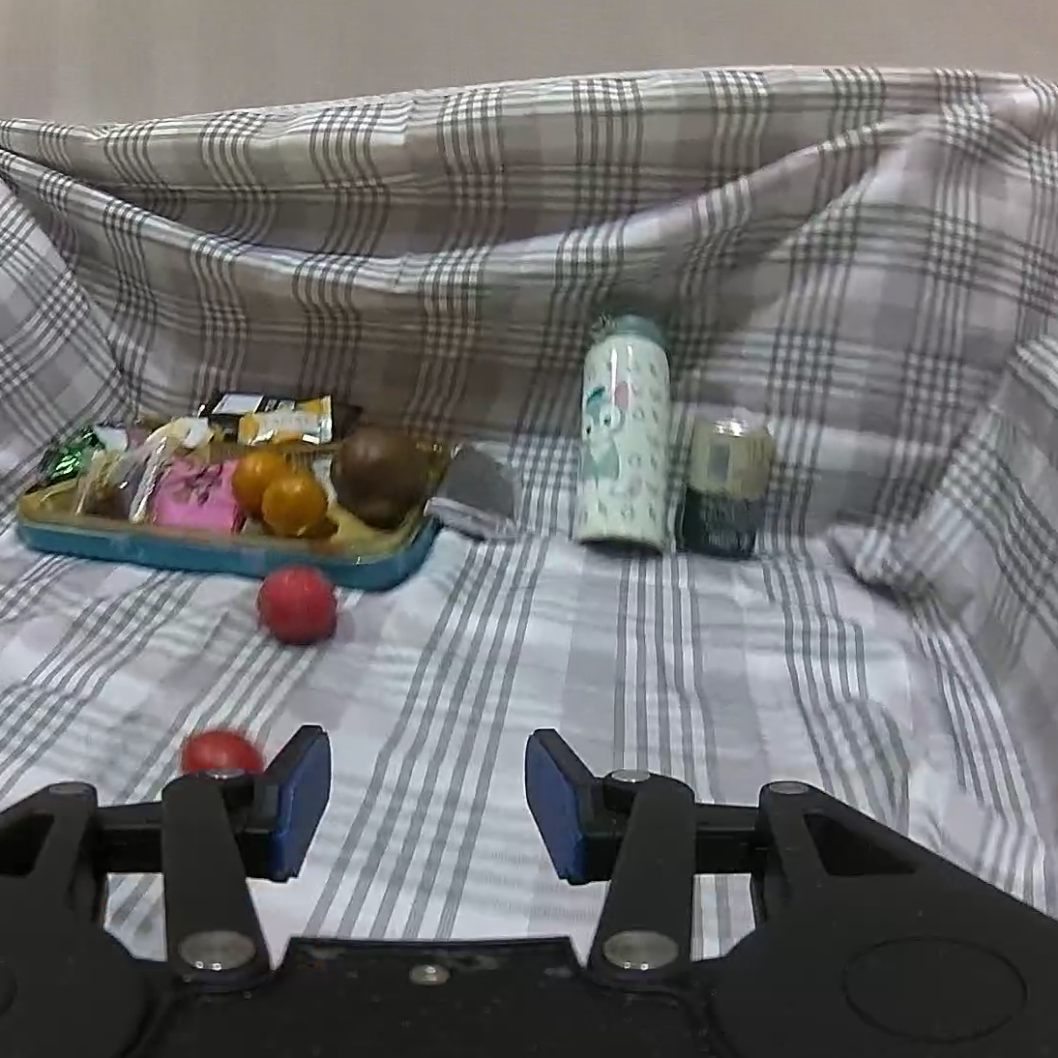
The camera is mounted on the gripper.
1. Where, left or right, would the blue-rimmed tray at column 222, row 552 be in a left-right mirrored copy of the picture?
right
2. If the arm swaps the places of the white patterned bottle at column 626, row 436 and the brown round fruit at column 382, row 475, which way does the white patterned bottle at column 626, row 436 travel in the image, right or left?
left
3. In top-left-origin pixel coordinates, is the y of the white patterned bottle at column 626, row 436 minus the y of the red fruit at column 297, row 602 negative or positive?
negative
